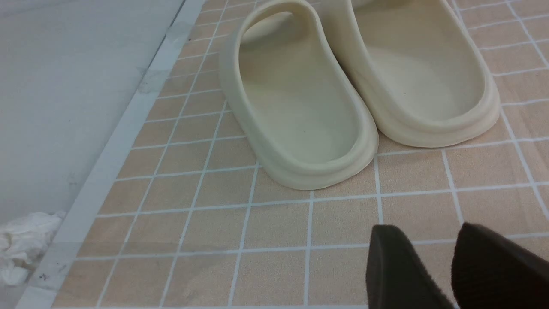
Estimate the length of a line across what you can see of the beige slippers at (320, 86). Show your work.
Physical span ≈ 19.1 cm
Endpoints: (234, 115), (469, 37)
Apparent span = √((469 − 234)² + (115 − 37)²) = 248 px
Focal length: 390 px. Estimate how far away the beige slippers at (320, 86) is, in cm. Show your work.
Distance = focal length × physical span ÷ apparent span = 390 × 19.1 ÷ 248 = 30.0 cm
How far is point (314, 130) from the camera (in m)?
0.301
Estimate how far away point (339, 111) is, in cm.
29.4
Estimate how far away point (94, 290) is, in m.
0.268
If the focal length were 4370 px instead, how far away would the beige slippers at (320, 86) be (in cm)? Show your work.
Distance = focal length × physical span ÷ apparent span = 4370 × 19.1 ÷ 248 = 336.6 cm
